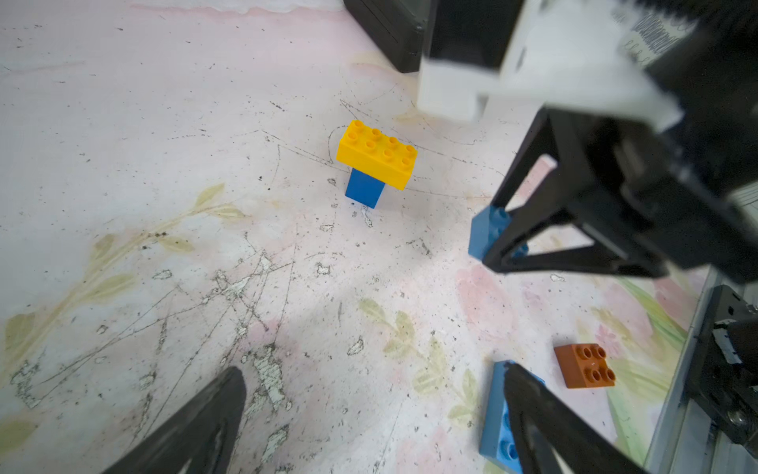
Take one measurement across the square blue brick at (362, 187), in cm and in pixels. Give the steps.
Real span ≈ 3.1 cm
Endpoints: (348, 181), (379, 195)
Span in the image = √((379 − 348)² + (195 − 181)²) = 34 px
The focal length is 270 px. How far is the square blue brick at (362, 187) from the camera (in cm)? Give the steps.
Distance from the camera = focal length × real span ÷ span in the image = 270 × 3.1 ÷ 34 = 24.6 cm
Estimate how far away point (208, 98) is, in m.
0.274
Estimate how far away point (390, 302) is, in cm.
22.3
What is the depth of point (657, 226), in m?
0.089
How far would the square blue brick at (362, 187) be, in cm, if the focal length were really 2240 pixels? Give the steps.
Distance from the camera = focal length × real span ÷ span in the image = 2240 × 3.1 ÷ 34 = 204.2 cm
